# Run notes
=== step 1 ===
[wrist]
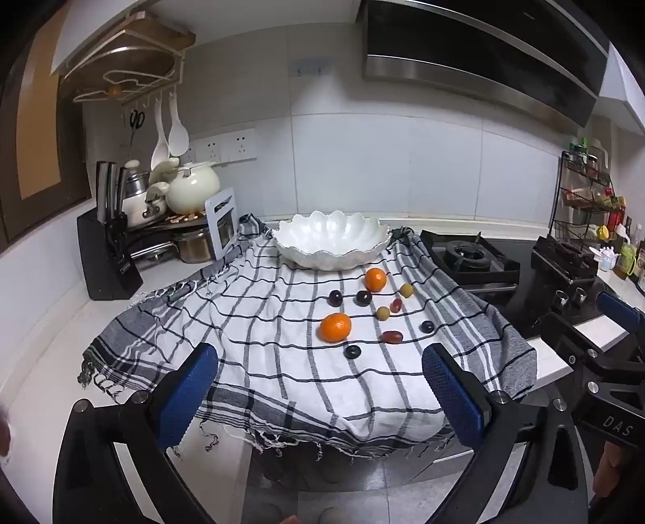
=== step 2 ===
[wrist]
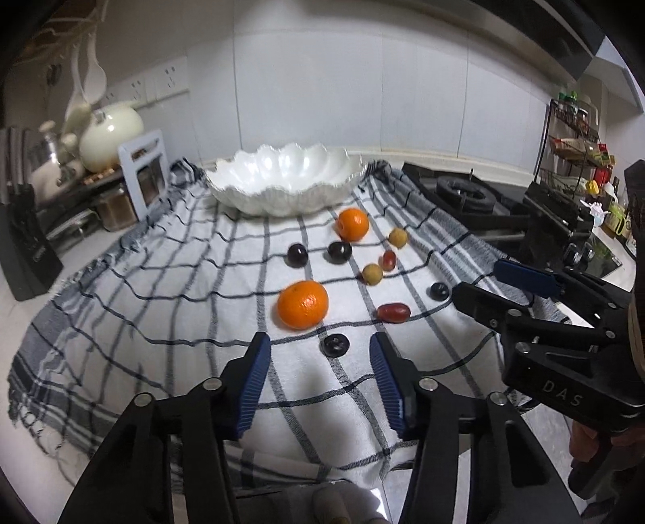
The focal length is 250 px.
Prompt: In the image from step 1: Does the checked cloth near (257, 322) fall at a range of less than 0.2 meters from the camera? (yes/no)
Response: No

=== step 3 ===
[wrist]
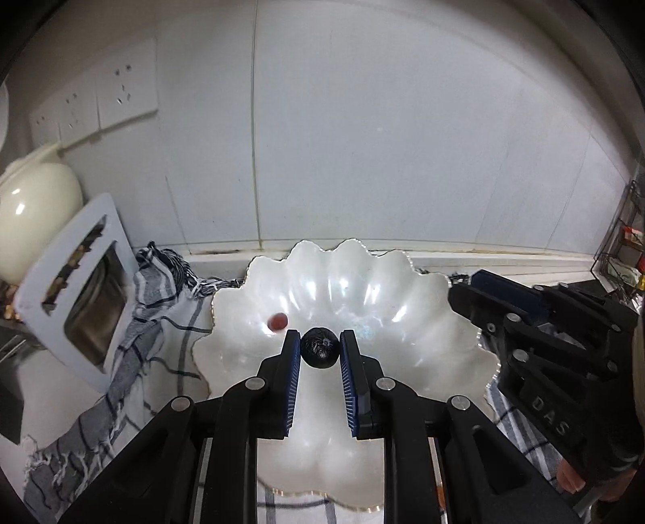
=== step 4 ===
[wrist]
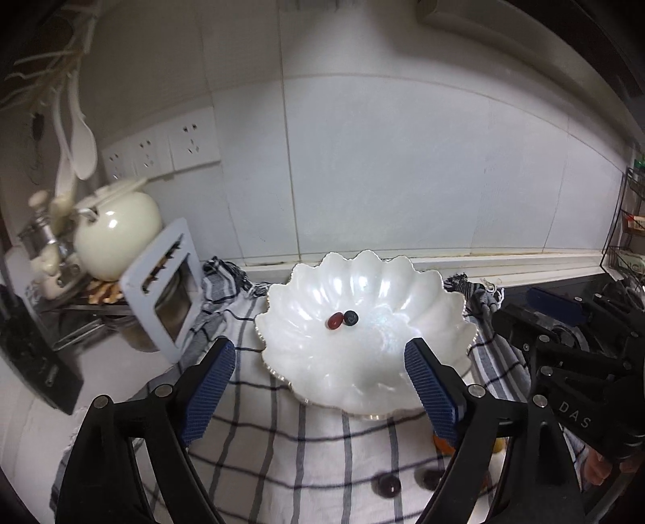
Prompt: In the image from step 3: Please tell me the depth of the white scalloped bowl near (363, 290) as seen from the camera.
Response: 0.313 meters

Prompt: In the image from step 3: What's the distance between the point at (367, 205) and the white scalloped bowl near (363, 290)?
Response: 0.108 meters

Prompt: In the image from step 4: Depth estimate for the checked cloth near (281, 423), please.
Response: 0.253 meters

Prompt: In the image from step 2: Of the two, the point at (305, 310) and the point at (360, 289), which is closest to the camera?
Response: The point at (305, 310)

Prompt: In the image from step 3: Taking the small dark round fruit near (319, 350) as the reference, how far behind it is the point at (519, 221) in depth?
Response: 0.219 meters

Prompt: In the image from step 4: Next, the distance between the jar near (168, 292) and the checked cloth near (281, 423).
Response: 0.250 meters

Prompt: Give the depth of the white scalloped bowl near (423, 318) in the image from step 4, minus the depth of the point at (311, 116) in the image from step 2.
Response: -0.131 meters

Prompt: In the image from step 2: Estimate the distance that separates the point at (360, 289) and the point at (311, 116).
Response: 0.444 meters

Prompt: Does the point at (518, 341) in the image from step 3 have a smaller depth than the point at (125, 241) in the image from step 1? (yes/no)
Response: Yes

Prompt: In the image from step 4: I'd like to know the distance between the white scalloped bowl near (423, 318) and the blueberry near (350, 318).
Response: 0.115 meters

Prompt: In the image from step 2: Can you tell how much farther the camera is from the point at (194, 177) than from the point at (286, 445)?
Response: 0.339 meters

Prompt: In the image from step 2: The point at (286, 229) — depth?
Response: 0.358 meters

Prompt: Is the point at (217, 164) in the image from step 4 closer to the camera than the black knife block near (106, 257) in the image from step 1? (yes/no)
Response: Yes

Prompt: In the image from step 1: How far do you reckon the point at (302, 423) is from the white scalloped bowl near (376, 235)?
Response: 0.495 meters

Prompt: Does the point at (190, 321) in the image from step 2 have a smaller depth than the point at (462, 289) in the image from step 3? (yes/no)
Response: No

